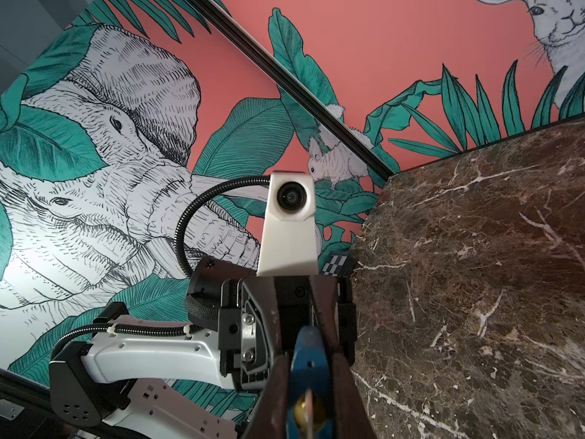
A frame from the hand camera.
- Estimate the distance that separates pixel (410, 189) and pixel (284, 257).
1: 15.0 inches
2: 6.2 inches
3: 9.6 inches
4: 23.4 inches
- 4
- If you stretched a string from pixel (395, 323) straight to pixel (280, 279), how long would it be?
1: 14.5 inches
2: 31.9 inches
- 1
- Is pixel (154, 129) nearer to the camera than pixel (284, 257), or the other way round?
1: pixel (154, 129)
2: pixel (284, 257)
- 2
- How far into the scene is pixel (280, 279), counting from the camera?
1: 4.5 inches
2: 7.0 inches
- 2
